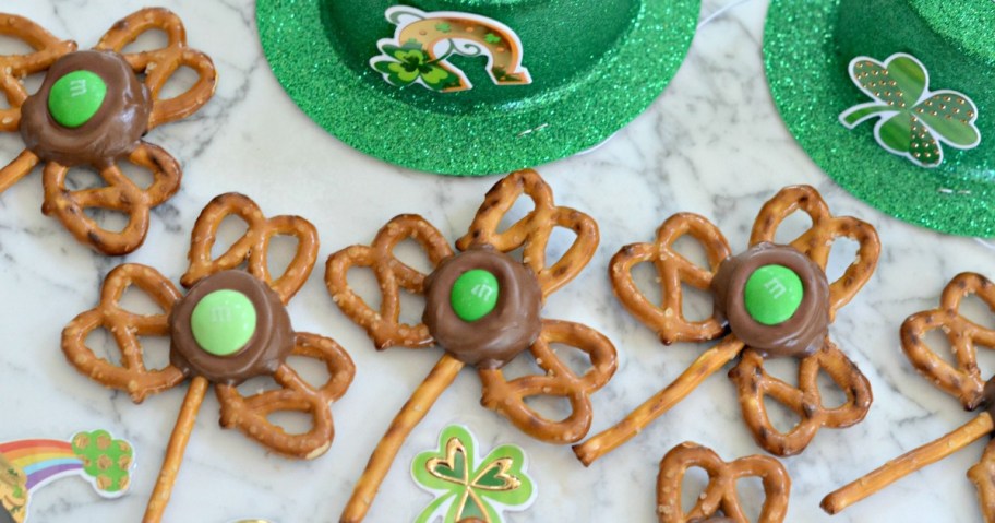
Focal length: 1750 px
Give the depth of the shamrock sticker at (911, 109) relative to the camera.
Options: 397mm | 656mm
397mm
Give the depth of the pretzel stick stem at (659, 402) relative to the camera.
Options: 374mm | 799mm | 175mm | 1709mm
374mm
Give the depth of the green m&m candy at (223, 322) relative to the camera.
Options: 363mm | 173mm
363mm
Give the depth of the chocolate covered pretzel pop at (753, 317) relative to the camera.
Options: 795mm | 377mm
377mm
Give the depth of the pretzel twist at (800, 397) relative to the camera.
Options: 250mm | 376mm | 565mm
376mm
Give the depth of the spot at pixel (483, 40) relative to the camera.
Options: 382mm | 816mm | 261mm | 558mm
382mm
